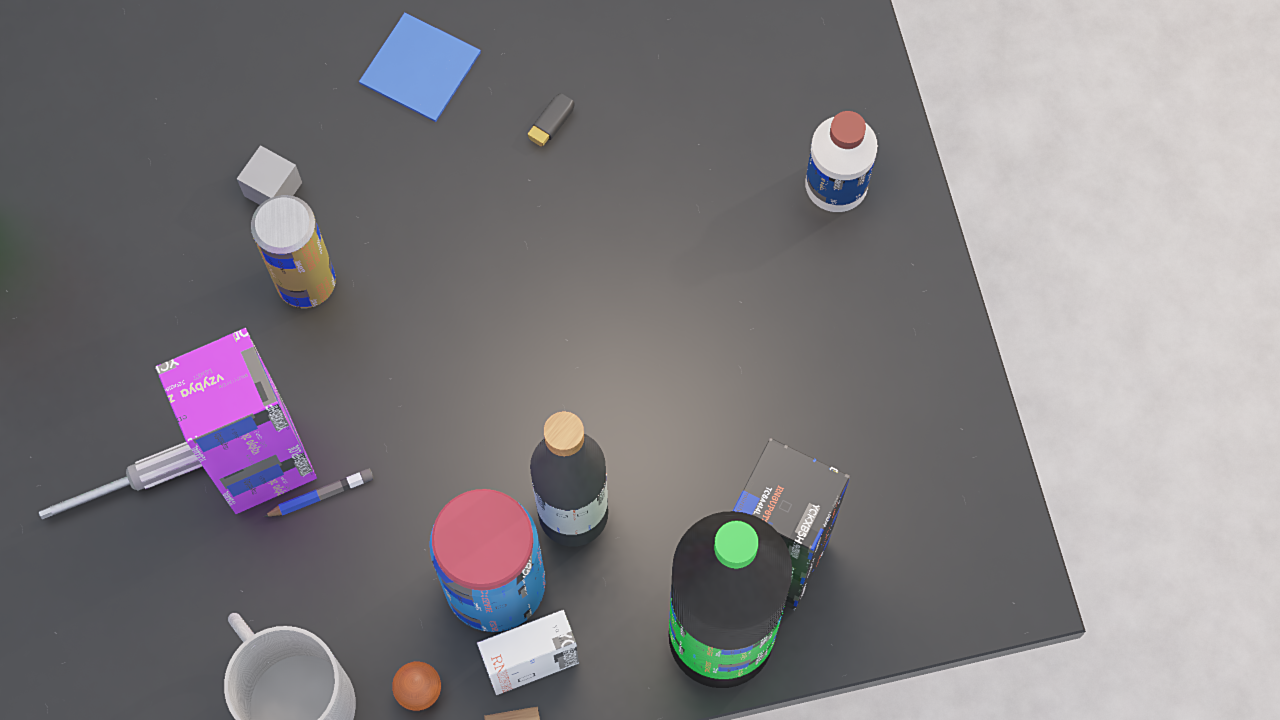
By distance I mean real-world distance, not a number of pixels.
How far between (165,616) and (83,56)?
539 millimetres

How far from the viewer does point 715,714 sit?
1.74m

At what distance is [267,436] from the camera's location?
65.56 inches

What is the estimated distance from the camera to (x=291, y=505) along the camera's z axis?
70.40 inches

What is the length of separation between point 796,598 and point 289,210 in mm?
528

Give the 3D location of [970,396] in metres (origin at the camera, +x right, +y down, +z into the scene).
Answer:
(0.288, 0.032, 1.830)

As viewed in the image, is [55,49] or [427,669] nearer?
[427,669]

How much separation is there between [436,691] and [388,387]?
0.28m

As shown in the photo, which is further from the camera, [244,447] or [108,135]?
[108,135]

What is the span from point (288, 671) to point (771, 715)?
0.98 m

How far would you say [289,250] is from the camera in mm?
1735

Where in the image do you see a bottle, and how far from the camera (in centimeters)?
[569,482], 163.5 centimeters

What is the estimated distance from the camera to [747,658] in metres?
1.65

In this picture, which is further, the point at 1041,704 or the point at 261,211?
the point at 1041,704

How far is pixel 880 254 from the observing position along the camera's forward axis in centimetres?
187.5

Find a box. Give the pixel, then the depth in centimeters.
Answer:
(236, 421), 160.8 centimeters

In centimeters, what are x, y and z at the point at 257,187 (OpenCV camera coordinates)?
(-33.8, -15.2, 185.7)

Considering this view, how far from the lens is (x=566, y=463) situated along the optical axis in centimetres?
160.7

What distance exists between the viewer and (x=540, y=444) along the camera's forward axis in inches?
65.35
